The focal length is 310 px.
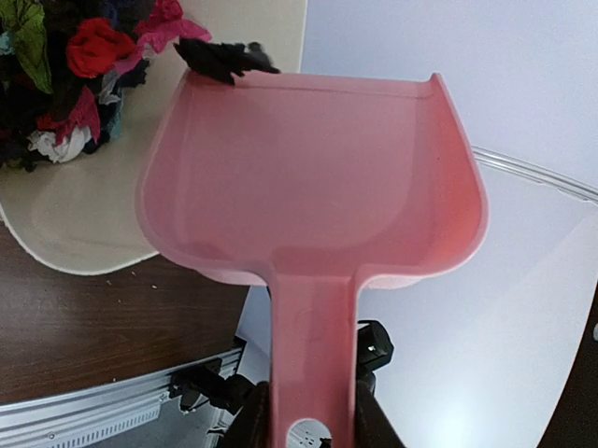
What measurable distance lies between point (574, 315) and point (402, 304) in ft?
1.663

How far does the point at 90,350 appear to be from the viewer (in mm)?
376

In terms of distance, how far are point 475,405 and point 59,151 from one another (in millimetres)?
967

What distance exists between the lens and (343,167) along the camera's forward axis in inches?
5.79

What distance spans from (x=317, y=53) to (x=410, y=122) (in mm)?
595

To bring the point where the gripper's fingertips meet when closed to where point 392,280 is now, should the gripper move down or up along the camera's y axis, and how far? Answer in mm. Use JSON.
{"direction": "up", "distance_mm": 37}

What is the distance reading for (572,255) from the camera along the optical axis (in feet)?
2.140

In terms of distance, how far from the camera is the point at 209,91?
15.8 centimetres

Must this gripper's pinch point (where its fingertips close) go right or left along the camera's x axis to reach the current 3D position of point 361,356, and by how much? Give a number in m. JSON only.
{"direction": "right", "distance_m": 0.084}

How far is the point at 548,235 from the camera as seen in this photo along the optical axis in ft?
2.251

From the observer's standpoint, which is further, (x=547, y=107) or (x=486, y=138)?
(x=486, y=138)

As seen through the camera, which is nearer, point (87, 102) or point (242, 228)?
point (242, 228)

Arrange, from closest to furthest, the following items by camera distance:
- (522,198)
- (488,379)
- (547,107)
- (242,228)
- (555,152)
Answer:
(242,228) → (547,107) → (555,152) → (488,379) → (522,198)

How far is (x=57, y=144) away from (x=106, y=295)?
271 millimetres

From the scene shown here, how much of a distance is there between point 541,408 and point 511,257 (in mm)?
442

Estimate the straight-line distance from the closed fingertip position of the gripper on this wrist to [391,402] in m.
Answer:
0.796

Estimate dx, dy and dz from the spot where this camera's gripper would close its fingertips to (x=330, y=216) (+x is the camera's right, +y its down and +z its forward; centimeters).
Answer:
(0.9, -6.1, 4.5)

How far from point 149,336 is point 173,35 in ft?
1.610

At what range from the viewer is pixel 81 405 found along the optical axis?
1.197 ft

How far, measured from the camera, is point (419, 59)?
0.530m

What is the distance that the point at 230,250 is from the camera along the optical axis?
0.131m

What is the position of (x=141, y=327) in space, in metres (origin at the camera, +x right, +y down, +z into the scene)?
(-0.289, 0.163, 0.481)

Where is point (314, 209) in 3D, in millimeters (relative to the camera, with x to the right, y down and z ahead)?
(3, -11, 139)

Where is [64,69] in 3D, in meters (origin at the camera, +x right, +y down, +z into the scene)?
(-0.162, -0.109, 0.146)

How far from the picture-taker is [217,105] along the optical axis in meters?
0.156

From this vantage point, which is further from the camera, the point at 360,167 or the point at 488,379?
the point at 488,379

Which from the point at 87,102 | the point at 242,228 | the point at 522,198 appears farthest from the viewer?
the point at 522,198
